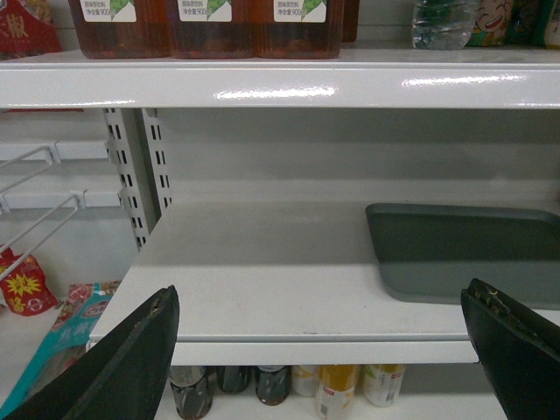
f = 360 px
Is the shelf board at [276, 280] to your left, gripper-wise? yes
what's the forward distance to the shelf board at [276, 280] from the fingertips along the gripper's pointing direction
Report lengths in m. 0.301m
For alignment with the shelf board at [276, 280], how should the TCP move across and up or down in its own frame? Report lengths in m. left by 0.022m / down by 0.254m
